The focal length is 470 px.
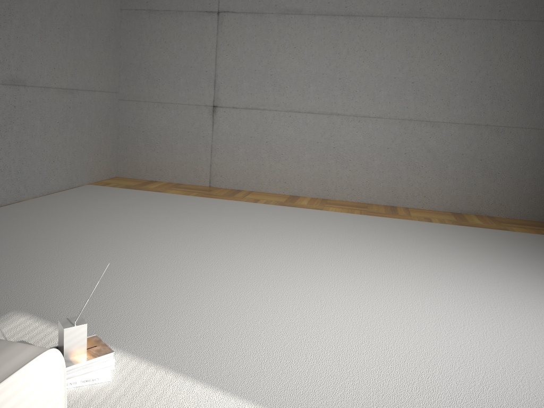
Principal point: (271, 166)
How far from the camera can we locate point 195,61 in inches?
246

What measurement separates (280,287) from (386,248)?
1.40 m

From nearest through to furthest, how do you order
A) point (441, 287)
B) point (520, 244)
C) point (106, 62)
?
point (441, 287) → point (520, 244) → point (106, 62)

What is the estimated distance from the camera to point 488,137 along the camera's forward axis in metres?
5.60

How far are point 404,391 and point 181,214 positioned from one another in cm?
316

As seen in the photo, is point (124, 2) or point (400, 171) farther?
point (124, 2)

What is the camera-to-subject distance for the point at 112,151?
6.53 meters

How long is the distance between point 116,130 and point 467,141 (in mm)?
4627

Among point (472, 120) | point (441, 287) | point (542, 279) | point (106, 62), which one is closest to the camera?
point (441, 287)

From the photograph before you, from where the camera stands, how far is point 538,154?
18.1 feet

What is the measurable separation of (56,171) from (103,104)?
122 centimetres

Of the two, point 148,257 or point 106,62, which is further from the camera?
point 106,62

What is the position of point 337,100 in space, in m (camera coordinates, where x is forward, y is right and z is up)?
(5.92, 0.83, 0.83)

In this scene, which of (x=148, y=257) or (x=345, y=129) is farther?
(x=345, y=129)

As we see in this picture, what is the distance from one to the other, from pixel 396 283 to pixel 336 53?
344cm

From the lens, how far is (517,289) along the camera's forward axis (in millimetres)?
3275

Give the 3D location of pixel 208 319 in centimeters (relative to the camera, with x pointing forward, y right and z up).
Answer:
(252, -34, -82)

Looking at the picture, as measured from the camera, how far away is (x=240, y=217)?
4824 mm

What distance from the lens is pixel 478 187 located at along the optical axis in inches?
224

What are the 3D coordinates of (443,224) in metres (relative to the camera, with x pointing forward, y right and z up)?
(5.10, 1.86, -0.63)

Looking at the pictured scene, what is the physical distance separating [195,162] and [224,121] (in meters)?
0.71

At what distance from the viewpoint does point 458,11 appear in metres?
5.52

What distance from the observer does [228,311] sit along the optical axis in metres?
2.64
